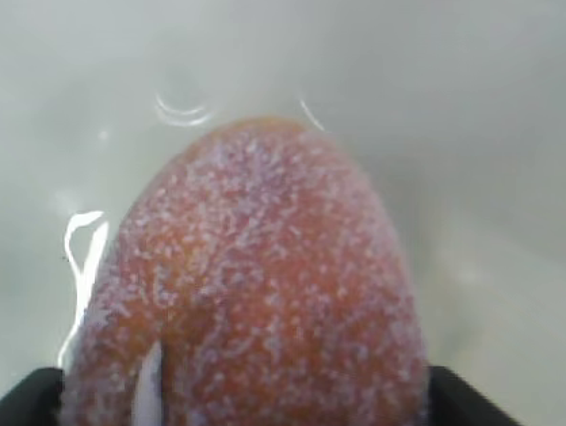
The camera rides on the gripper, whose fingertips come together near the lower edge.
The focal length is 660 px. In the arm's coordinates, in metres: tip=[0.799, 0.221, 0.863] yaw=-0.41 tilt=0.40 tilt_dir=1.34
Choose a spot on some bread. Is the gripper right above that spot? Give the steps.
Bread: pixel (252, 261)
Spot straight below the gripper: (241, 415)
Error right in the image ≈ 0.002 m
Error up in the image ≈ 0.027 m
Image right, in the arm's axes = (cos(yaw), sin(yaw)) = (cos(-0.41), sin(-0.41)) = (0.917, -0.399)
Image up, in the arm's axes = (-sin(yaw), cos(yaw)) = (0.399, 0.917)
Move = error right × image right + error up × image up = 0.002 × (0.917, -0.399) + 0.027 × (0.399, 0.917) = (0.013, 0.024) m
New position = tip + move = (0.799, 0.221) + (0.013, 0.024) = (0.812, 0.245) m
Distance to move = √(0.013² + 0.024²) = 0.027 m
Lined up (within 0.02 m)? 0.027 ≥ 0.02, so no
